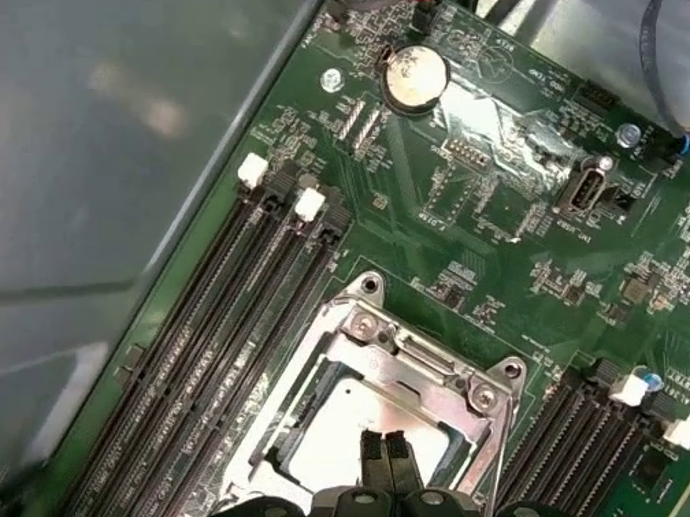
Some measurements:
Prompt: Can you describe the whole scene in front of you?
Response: I am looking down at a green computer motherboard mounted beside a smooth grey metal surface. A processor sits in a silvery metal frame near the bottom, with dark slots with white clips to its left and right. My black gripper fingers reach in from the bottom edge, over the processor.

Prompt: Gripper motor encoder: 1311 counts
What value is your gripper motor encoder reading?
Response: My gripper motor encoder reads 1311 counts.

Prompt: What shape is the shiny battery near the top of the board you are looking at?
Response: It is round, like a coin.

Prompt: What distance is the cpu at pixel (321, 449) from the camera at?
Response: 177 mm

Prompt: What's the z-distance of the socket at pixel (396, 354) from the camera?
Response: 178 mm

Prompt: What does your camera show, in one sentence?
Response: My camera shows a green circuit board with a processor in a metal holder, long dark memory slots on either side, and the dark tips of my gripper in front of it.

